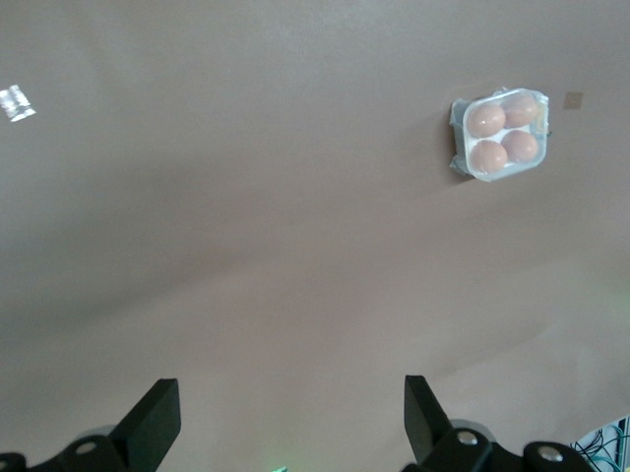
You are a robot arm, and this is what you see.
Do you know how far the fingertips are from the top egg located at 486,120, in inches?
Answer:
16.5in
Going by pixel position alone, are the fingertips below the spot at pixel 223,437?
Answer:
no
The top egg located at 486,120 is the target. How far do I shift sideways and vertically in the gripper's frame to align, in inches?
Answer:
right 8.4in / up 7.1in
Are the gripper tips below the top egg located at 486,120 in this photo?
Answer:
yes
